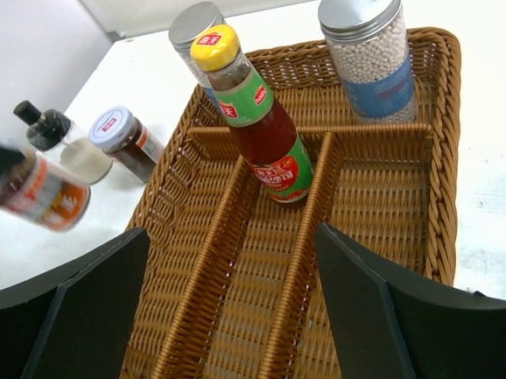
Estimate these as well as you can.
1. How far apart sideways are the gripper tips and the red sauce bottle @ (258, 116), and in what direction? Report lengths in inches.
right 0.7 in
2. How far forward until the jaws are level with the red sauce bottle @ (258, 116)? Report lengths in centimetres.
12.5 cm
